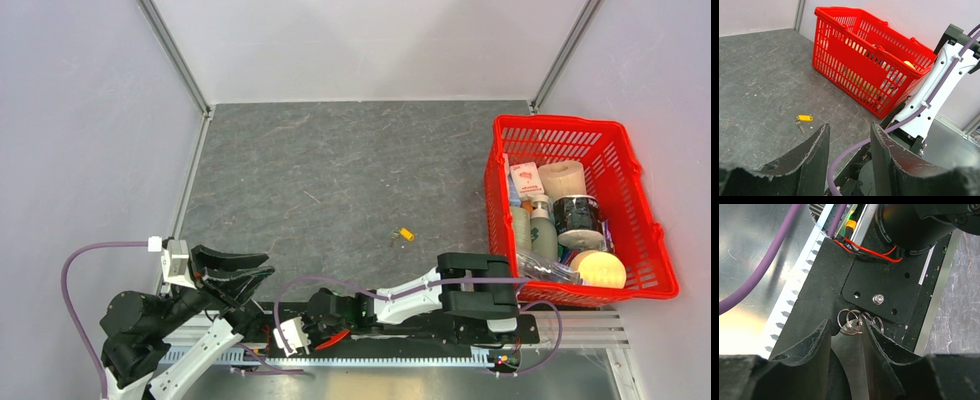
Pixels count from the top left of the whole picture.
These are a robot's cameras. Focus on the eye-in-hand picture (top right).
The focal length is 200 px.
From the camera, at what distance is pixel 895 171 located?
6.9cm

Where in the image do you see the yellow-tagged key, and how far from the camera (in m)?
(804,118), 0.610 m

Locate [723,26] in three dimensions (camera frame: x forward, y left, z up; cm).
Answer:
(79.9, 50.5, 28.6)

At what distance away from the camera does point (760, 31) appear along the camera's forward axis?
0.953 metres

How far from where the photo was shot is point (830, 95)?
2.461ft

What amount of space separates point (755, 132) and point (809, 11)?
2.582ft

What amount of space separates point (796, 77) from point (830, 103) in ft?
0.572

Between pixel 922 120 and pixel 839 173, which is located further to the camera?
pixel 839 173

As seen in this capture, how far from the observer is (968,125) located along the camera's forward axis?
86.6 cm

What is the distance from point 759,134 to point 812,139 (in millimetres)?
466

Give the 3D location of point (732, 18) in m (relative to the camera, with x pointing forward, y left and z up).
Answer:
(0.816, 0.476, 0.324)

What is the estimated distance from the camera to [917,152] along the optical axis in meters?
0.332

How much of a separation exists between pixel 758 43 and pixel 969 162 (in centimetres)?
97.4

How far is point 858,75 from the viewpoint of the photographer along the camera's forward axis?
707mm

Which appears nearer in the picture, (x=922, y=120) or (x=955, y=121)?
(x=922, y=120)

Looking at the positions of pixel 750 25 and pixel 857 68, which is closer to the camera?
pixel 857 68

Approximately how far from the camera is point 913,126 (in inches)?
13.23

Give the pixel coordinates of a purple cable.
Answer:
[832,168]

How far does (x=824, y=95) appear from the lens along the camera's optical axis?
2.421 ft
